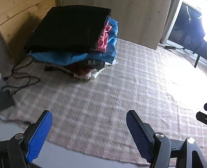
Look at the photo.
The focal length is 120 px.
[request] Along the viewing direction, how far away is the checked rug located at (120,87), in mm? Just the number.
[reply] 400
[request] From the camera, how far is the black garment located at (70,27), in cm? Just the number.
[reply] 29.6
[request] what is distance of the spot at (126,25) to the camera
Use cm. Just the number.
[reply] 56.1
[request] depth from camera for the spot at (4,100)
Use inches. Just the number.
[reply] 10.5
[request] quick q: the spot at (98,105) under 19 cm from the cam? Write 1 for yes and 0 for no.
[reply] 0
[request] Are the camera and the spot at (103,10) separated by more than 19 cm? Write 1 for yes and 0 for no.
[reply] 1
